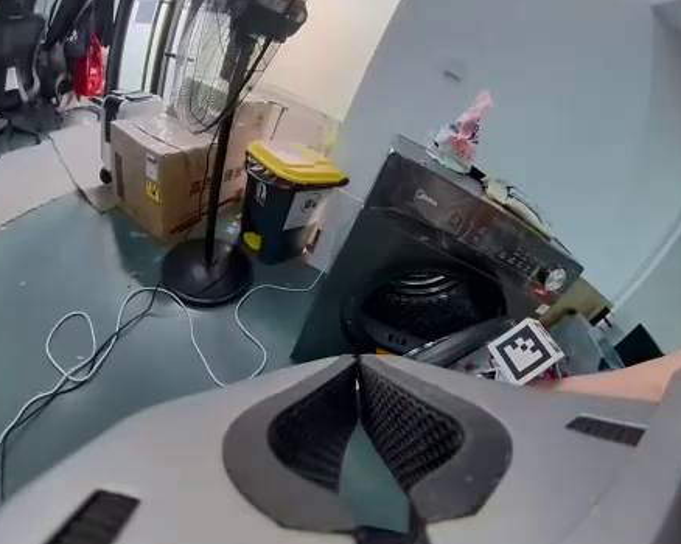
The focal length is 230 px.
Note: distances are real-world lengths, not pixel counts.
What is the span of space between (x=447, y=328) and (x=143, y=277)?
3.983 ft

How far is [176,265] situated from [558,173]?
75.83 inches

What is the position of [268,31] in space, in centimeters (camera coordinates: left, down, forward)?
(20.2, -61.9, 41.6)

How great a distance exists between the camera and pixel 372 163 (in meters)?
1.047

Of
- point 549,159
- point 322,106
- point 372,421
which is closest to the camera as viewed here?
point 372,421

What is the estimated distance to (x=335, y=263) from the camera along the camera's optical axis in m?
0.583

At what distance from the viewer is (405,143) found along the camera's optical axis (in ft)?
1.898

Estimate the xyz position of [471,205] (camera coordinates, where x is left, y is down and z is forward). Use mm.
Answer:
(-260, -127, 412)

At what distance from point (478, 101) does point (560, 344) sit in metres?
1.667

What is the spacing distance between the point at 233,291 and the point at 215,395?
100.4 centimetres

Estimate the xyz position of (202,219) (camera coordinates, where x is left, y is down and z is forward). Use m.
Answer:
(0.787, -0.279, 1.216)

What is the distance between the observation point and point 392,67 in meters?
0.801

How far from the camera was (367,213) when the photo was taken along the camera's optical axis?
0.480m

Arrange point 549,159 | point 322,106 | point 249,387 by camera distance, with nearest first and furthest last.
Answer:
point 249,387, point 549,159, point 322,106

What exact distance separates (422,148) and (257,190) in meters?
0.764

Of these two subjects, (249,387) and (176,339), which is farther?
(176,339)

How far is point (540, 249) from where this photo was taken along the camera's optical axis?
426 mm

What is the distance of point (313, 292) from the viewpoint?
3.992 ft

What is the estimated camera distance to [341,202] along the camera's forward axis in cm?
109.9

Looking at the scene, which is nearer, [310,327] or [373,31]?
[310,327]

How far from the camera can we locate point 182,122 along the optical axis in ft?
3.163

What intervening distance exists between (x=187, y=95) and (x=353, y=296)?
1346mm

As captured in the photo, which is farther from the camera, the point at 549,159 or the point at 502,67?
the point at 549,159
